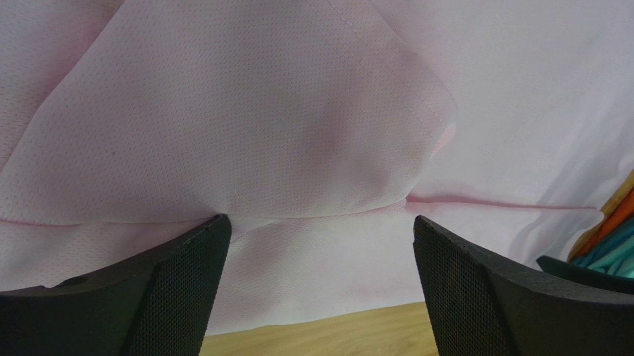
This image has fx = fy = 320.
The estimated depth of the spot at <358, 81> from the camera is 14.1 cm.
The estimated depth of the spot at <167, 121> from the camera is 11.5 cm.
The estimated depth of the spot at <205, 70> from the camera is 11.3 cm.
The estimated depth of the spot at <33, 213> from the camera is 10.9 cm.
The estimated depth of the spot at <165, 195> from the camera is 12.6 cm.
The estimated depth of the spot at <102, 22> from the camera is 9.3 cm.
